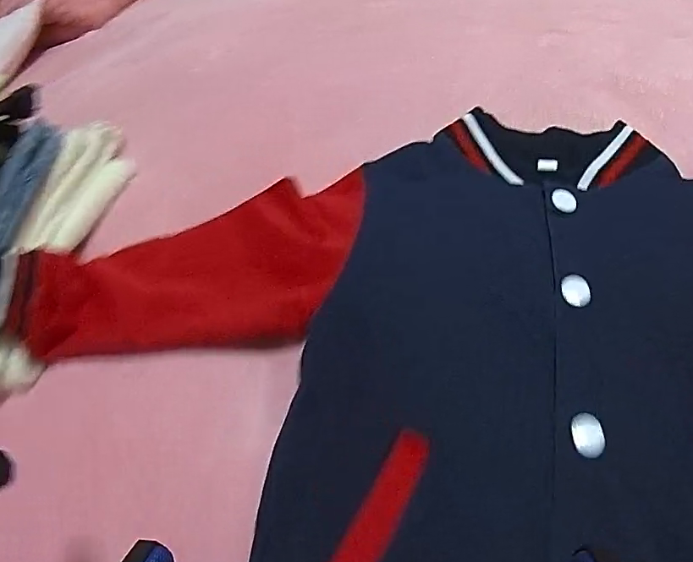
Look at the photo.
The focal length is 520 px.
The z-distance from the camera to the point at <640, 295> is 236 mm.
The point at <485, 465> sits 200 mm from the camera.
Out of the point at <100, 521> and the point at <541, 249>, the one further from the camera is the point at <541, 249>.
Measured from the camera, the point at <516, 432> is 207 mm away.
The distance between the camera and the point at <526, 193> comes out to 282 mm.
